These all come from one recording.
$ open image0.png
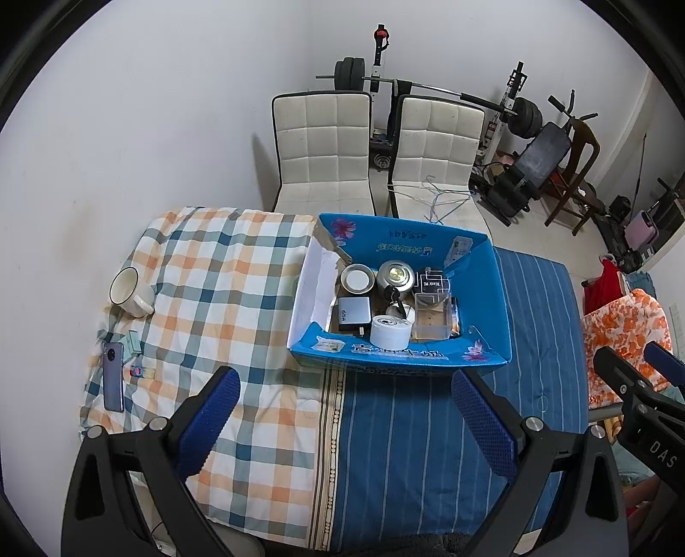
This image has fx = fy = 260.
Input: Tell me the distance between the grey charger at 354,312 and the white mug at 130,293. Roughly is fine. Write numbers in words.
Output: four hundred seventy-five millimetres
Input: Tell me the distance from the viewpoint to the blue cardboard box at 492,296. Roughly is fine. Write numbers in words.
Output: four hundred thirteen millimetres
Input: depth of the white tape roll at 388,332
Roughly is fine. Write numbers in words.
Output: four hundred twelve millimetres
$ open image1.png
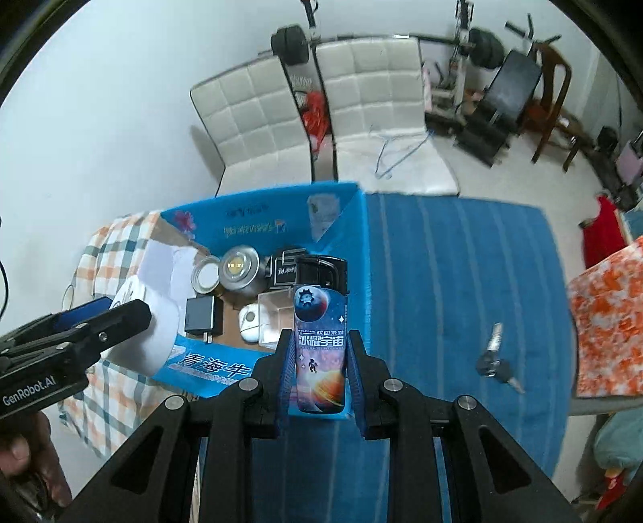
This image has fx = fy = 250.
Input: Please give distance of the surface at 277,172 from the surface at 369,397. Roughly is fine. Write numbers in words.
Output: nine hundred eighty-six millimetres
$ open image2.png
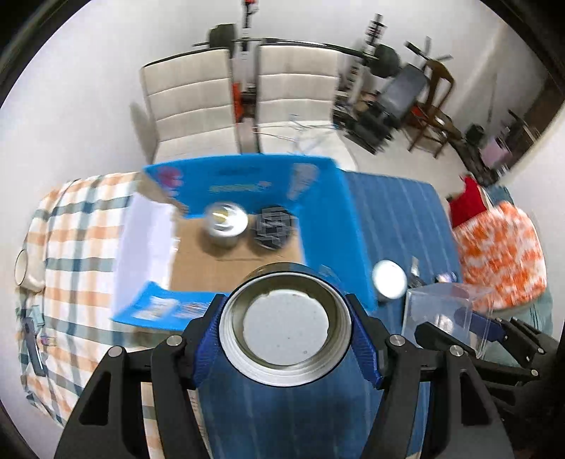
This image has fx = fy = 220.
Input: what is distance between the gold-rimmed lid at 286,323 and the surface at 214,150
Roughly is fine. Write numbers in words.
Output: nine hundred fifty-nine millimetres
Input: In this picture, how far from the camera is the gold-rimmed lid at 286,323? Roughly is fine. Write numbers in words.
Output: ninety-nine millimetres
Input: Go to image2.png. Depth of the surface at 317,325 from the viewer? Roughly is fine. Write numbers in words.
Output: ninety-eight millimetres
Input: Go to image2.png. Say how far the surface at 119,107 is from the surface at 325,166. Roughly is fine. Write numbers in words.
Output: one thousand thirty millimetres
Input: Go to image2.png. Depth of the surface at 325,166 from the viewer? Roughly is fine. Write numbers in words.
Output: three hundred forty-seven millimetres
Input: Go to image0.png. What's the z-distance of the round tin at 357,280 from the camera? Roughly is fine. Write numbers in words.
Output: five hundred two millimetres
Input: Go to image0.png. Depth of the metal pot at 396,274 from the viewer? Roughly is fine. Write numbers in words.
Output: four hundred seventy-seven millimetres
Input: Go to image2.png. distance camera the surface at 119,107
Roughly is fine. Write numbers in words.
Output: six hundred fifty-three millimetres
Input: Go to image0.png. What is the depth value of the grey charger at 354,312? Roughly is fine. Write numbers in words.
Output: four hundred sixty-three millimetres
